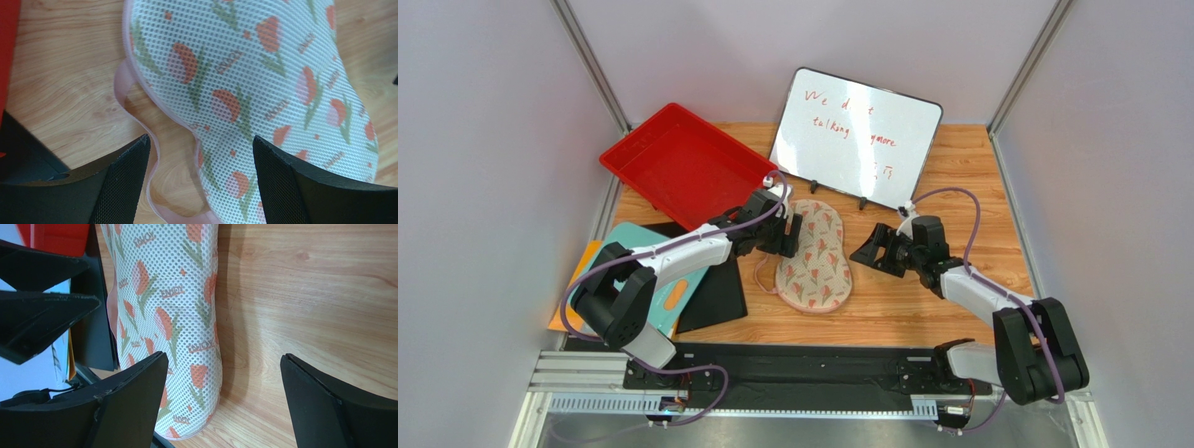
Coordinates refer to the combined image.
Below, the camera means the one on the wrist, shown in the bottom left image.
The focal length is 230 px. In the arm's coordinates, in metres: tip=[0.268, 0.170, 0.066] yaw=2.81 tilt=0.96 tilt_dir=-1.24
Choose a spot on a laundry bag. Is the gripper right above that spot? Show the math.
Laundry bag: at (169, 309)
Going straight down, the gripper lands at: (267, 342)
Gap right in the picture ~ -0.064 m
Gap up in the picture ~ 0.028 m
Picture right, in the arm's axes = (cos(yaw), sin(yaw)) = (cos(2.81), sin(2.81)) = (-0.946, 0.326)
Picture up, in the arm's axes = (-sin(yaw), cos(yaw)) = (-0.326, -0.946)
Move = gap right * picture right + gap up * picture up = -0.064 * (-0.946, 0.326) + 0.028 * (-0.326, -0.946) = (0.051, -0.047) m
Target = tip + move = (0.268, 0.170) + (0.051, -0.047) = (0.319, 0.123) m
Distance to move = sqrt(0.051**2 + (-0.047)**2) = 0.069 m
Lined up (within 0.02 m)? 0.069 >= 0.02, so no
